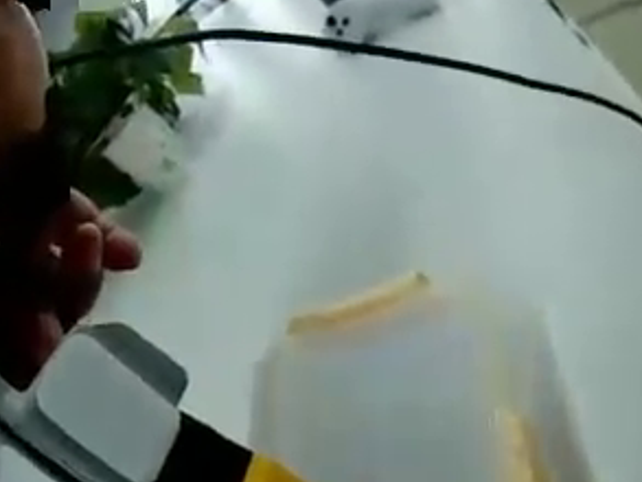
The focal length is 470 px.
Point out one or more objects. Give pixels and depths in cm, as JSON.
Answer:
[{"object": "white table", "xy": [480, 182], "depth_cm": 27.0}]

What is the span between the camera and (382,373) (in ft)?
0.786

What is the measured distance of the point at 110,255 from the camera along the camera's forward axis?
154 mm

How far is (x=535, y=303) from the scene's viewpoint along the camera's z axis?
0.203 meters

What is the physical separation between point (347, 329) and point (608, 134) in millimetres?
194

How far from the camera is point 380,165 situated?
1.133ft

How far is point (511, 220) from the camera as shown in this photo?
0.239m

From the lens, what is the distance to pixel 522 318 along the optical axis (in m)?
0.203

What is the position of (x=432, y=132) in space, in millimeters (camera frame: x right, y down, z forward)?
(78, -80, 328)

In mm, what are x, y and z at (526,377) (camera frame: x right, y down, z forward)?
(90, 61, 185)

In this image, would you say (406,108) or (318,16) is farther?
(318,16)

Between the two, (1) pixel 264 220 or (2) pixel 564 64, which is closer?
(2) pixel 564 64

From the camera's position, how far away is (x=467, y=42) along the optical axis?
37.7 centimetres

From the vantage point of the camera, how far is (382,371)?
241 millimetres

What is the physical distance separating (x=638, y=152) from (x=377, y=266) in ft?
0.557

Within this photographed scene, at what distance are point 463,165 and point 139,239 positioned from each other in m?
0.486

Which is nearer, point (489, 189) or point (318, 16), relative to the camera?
point (489, 189)

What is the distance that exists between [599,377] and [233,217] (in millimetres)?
362
